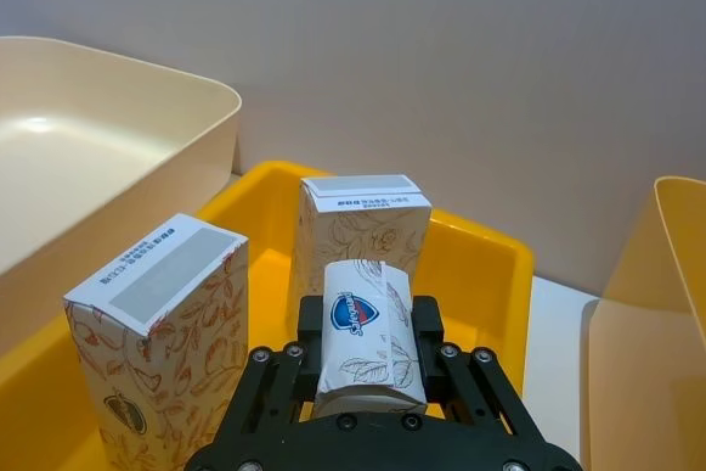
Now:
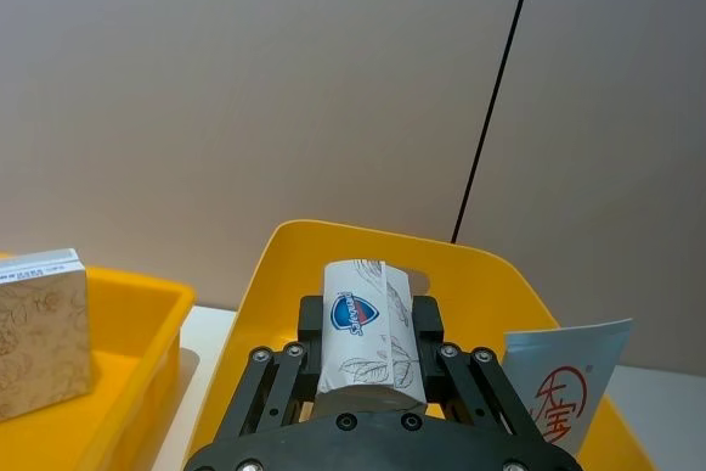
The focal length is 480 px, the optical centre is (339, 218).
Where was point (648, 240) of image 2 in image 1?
out of view
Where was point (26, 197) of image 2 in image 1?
[315, 105]
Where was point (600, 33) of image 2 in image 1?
out of view
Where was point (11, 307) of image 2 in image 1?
[349, 240]
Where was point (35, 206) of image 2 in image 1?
[323, 116]
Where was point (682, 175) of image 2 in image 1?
out of view
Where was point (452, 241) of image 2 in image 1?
out of view
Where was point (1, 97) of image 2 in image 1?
out of view
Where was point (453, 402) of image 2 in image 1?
on the gripper
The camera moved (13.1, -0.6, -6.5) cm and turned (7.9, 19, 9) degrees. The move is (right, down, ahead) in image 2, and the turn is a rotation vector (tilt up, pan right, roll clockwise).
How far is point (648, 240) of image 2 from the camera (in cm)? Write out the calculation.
Same point in image 1: out of view, so can't triangulate
Depth ≈ 45.0 cm
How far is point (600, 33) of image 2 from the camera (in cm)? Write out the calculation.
Same point in image 1: out of view, so can't triangulate
Depth ≈ 37.8 cm
